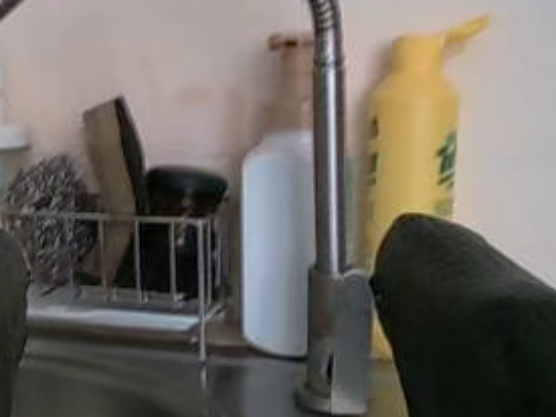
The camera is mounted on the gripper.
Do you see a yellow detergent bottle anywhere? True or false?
true
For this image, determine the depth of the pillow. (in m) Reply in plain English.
I don't see the pillow anywhere in the frame.
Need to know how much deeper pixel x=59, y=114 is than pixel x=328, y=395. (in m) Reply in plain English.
About 0.123 meters.
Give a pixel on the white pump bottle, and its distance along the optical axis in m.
x=282, y=233, 0.481 meters
